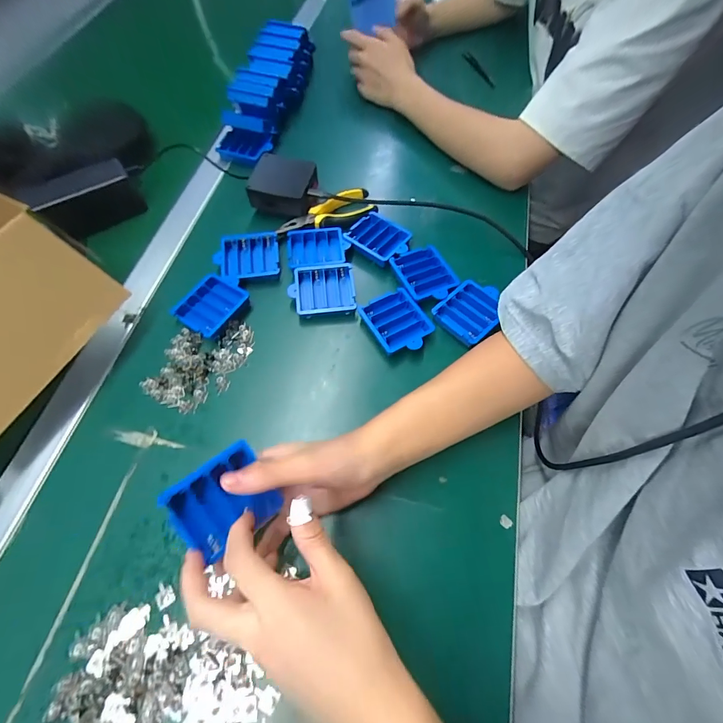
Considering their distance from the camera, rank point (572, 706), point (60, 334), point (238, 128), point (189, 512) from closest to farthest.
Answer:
point (189, 512) → point (572, 706) → point (60, 334) → point (238, 128)

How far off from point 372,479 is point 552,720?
24.9cm

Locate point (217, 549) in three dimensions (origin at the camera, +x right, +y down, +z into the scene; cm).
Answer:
(-10.9, 14.2, 27.7)

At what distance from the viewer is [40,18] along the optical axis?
3.048ft

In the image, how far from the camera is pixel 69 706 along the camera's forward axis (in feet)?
0.91

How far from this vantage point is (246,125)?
0.55m

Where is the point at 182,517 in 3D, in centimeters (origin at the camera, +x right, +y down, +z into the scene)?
(-13.0, 11.3, 26.5)

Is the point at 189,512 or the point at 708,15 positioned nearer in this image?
the point at 189,512

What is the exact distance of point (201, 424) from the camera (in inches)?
14.96

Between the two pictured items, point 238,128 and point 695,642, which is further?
point 238,128

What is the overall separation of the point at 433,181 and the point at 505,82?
0.28 meters

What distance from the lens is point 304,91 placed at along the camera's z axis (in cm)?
61.9

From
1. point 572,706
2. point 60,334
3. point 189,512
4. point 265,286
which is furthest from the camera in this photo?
point 265,286

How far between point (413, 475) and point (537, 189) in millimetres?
587

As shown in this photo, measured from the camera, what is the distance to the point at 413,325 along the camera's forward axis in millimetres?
414

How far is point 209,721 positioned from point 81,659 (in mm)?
114

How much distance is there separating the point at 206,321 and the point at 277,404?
0.13 metres

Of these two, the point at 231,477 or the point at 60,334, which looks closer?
the point at 231,477

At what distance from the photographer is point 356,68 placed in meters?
0.59

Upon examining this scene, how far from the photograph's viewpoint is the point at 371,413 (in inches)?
15.77

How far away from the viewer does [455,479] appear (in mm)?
356

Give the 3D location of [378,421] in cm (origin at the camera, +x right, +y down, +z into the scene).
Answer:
(1.5, 5.3, 32.3)

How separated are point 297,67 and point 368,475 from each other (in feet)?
2.14
